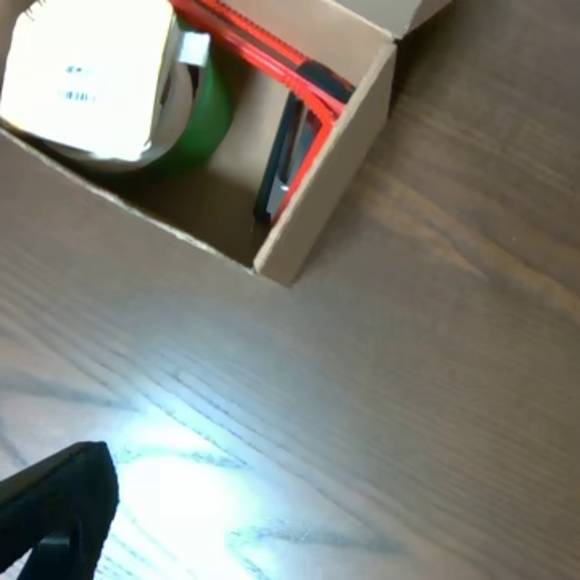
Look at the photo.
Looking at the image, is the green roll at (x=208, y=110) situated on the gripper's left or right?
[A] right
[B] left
[B]
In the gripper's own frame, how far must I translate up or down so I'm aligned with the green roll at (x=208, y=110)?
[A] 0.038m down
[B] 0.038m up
[B]
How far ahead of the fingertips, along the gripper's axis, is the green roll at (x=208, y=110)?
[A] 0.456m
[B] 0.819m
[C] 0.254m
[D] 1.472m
[C]
